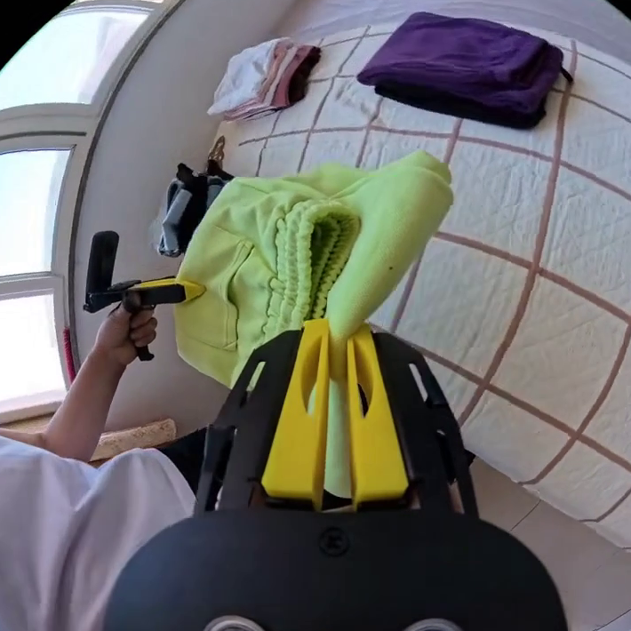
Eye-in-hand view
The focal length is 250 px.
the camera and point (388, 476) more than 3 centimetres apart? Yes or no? yes
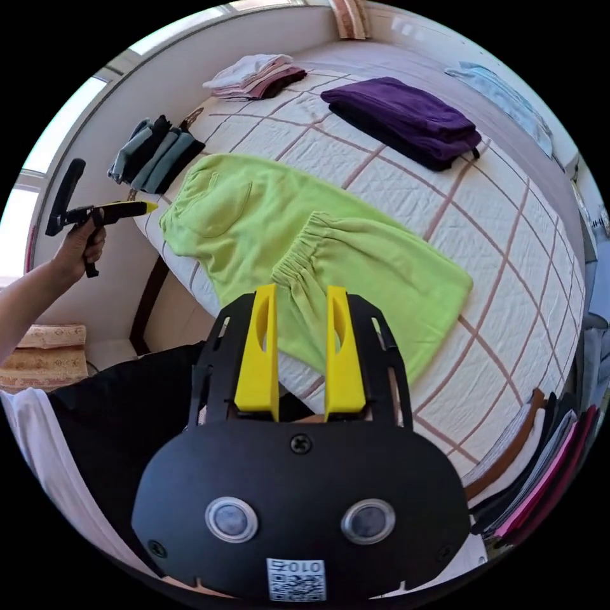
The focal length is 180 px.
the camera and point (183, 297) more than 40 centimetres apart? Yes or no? yes
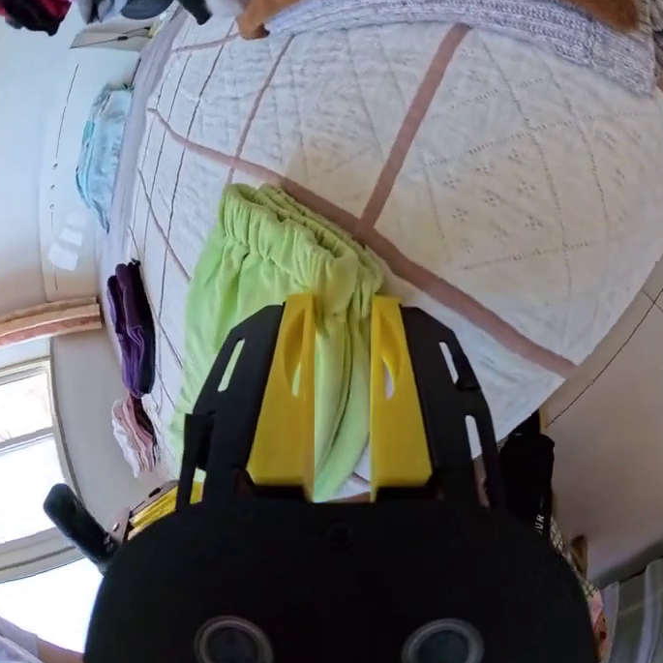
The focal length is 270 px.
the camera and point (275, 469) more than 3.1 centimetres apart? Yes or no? yes
